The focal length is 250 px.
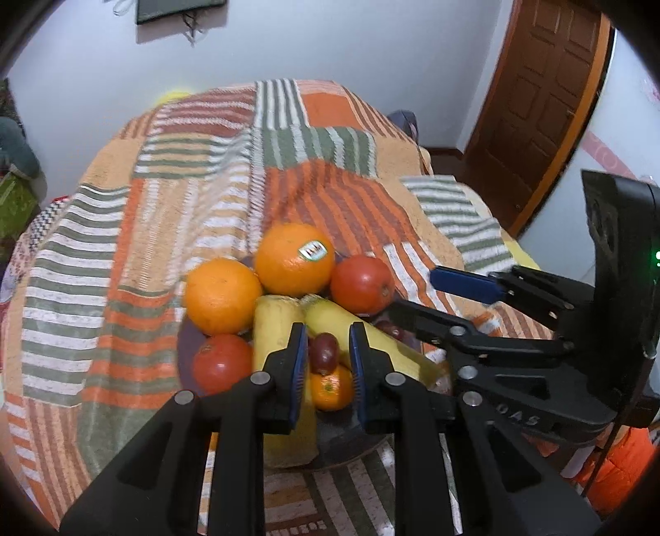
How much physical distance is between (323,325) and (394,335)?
0.06 metres

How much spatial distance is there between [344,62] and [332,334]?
4.584 ft

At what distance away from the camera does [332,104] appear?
482 mm

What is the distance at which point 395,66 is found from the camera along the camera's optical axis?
3.641 ft

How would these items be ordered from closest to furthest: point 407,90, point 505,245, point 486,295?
point 486,295, point 505,245, point 407,90

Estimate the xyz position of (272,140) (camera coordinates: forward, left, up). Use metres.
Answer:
(0.374, 0.097, 0.207)

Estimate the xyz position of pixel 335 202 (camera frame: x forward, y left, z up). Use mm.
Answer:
(302, -5, 78)

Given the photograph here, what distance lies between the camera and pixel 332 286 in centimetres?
19.5

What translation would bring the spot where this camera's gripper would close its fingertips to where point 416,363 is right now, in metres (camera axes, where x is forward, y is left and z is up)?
(0.011, -0.053, -0.025)

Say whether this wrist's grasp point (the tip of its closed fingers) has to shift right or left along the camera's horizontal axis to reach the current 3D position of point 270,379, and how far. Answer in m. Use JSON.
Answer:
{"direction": "left", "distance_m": 0.020}

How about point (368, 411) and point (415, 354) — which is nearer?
point (368, 411)

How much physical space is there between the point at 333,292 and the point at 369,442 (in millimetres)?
114

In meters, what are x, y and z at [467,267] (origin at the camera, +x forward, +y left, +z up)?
(0.261, -0.157, -0.001)

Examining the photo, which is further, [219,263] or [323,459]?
[219,263]

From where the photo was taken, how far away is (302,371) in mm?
94

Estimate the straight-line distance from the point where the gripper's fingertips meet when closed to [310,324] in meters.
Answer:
0.05

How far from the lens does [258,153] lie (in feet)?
1.12

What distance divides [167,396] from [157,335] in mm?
56

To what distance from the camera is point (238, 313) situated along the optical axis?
0.17 m

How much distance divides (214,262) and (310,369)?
0.346ft

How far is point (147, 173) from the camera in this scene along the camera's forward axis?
0.28 m

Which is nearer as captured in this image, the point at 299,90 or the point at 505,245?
the point at 505,245

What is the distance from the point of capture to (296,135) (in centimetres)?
38.6

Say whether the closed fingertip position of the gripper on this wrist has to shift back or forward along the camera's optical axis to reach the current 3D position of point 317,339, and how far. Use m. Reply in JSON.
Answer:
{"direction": "forward", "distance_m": 0.024}

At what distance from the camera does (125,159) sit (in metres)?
0.27

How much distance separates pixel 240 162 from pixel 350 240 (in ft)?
0.62

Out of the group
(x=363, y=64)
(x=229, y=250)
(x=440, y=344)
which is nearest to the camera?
(x=440, y=344)
